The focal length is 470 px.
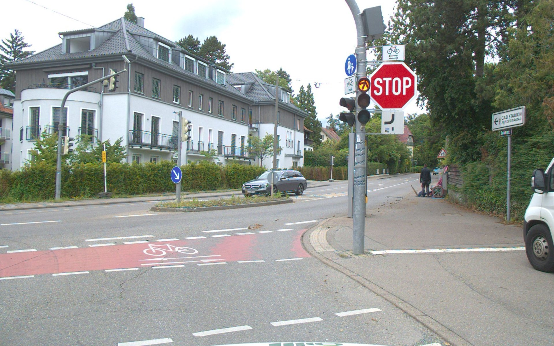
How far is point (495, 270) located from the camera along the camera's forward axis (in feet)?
24.1

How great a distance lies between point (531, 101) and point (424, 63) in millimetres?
6722

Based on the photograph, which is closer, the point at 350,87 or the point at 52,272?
the point at 52,272

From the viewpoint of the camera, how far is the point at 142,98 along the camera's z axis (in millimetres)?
36587

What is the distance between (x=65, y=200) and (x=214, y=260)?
19793mm

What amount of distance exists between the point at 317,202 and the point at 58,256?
51.1 ft

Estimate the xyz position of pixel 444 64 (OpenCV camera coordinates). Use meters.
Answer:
(6.72, -4.18, 19.22)

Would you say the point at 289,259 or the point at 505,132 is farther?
the point at 505,132

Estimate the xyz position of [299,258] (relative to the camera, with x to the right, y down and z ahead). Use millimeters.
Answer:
(333, 1549, 8604)

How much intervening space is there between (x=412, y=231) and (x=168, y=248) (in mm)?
6177

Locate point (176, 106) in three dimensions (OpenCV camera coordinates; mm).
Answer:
(-9167, -5297, 40779)

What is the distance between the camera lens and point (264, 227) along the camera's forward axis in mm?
12805

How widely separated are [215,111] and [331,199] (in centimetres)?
2518

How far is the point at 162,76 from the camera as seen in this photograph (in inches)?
1535

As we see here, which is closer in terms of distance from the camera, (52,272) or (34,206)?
(52,272)

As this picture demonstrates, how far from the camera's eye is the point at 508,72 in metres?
14.1

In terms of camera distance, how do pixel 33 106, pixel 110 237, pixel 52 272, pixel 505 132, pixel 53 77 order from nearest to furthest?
pixel 52 272
pixel 110 237
pixel 505 132
pixel 33 106
pixel 53 77

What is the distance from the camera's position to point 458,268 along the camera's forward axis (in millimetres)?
7531

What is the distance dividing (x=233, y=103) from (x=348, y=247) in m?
42.5

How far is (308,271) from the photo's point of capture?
739 centimetres

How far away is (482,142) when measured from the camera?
60.8ft

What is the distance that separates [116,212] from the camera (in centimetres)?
1651

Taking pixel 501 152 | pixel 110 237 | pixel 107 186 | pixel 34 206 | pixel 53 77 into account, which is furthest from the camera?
pixel 53 77
